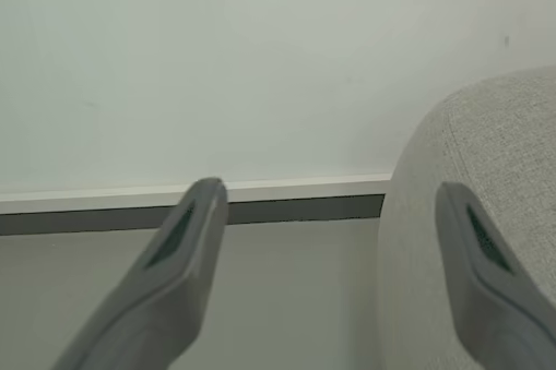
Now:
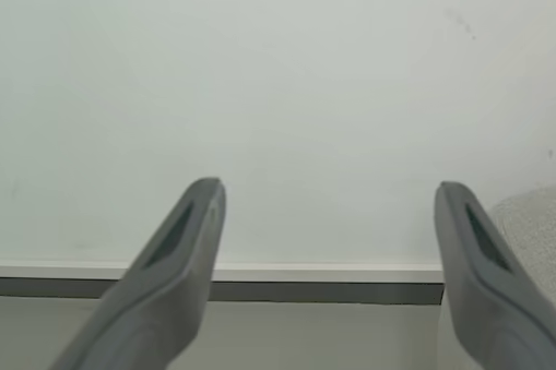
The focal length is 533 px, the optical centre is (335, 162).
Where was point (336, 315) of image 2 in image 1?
[270, 237]
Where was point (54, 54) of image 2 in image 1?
out of view
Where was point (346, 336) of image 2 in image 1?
[281, 260]
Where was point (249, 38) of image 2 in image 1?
out of view
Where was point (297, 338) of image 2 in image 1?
[226, 266]
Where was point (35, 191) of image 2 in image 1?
out of view
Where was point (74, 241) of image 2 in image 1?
out of view
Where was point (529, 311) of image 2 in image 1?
on the gripper
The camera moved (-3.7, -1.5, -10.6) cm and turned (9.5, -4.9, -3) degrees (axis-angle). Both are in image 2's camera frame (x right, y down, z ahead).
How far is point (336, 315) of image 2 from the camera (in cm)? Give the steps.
Same point in image 1: (270, 237)
Lens distortion: small
Corrected for the turn = (270, 237) rotated by (-9.5, 4.9, 3) degrees = (308, 327)
Parallax in x = 308 − 336 = -28 px
Pixels from centre = 308 − 335 = -27 px
Depth = (focal length × move right − pixels from centre × move ahead) ÷ parallax = (533 × (-3.7) − (-27) × (-10.6)) ÷ (-28) = (-1972.1 − 286.2) ÷ (-28) = -2258.3 ÷ (-28) = 80.7 cm
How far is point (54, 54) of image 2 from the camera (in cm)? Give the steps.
Same point in image 1: out of view, so can't triangulate
Depth by eye ≈ 68.6 cm
